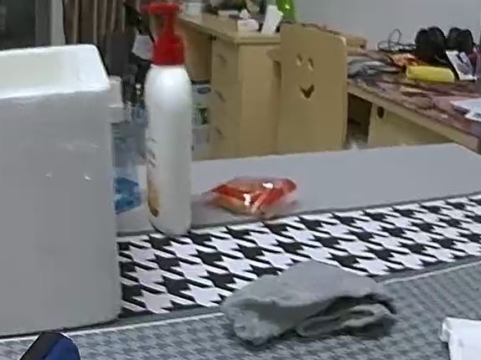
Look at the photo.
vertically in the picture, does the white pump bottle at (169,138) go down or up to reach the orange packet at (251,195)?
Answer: Down.
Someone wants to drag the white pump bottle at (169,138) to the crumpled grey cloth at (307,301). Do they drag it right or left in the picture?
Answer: Right.
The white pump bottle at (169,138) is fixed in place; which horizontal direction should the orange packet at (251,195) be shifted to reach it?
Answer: Left.
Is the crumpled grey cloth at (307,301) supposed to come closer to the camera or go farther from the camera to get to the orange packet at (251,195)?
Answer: Farther.
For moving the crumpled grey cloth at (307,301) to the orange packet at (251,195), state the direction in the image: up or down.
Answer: Up.
